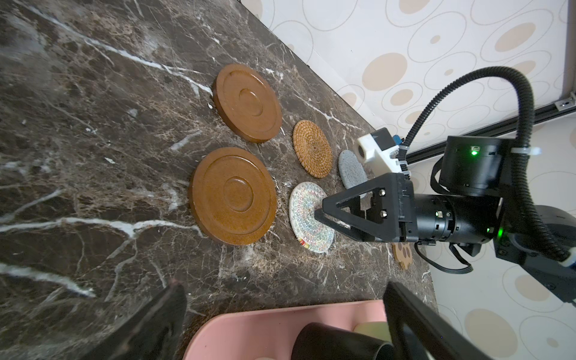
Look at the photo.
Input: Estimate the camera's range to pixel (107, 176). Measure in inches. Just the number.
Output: 6.6
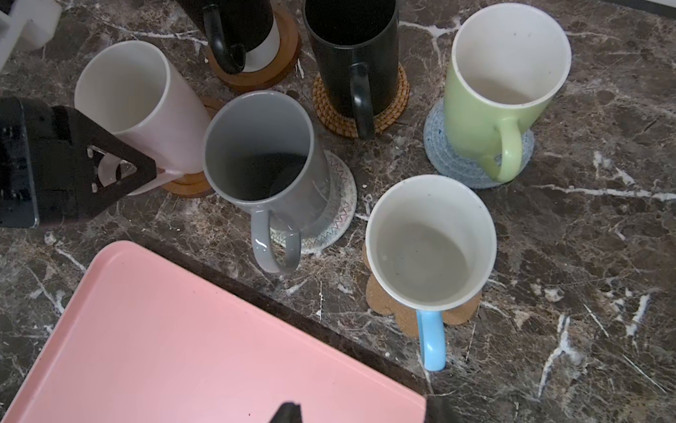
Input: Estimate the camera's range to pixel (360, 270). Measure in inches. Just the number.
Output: 12.5
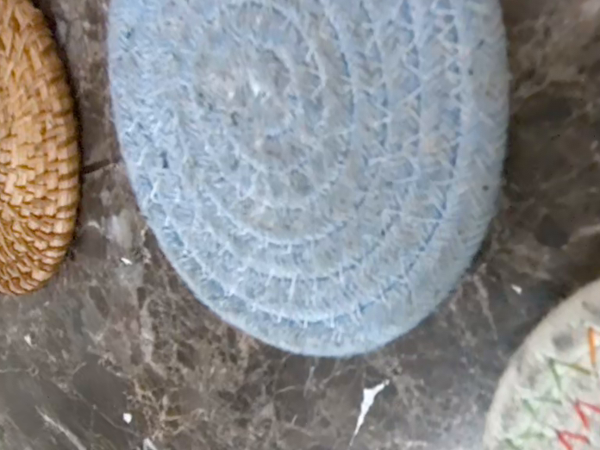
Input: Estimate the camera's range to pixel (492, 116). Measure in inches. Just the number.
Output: 3.8
